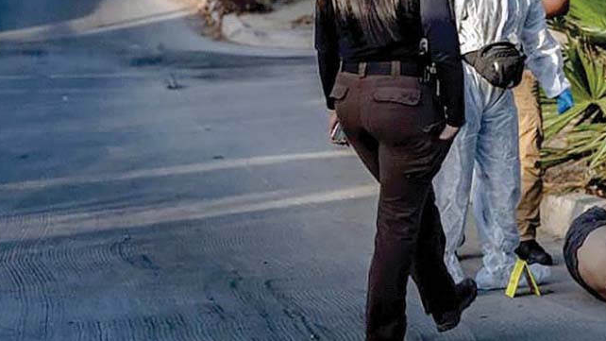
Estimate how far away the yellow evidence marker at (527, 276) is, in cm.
737.5
